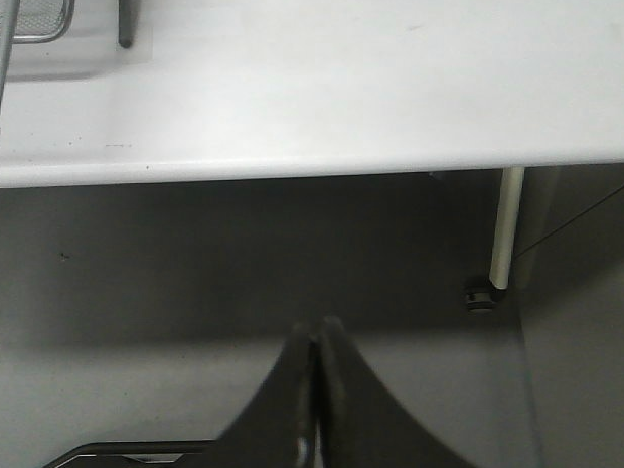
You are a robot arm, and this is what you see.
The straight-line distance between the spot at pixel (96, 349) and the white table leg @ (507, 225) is 921 millimetres.
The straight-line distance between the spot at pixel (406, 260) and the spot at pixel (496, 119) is 785 millimetres.
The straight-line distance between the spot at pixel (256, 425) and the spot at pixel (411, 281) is 1108 millimetres.
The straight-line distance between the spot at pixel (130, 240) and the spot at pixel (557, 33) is 1028 millimetres.
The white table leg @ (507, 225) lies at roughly 936 millimetres from the camera.
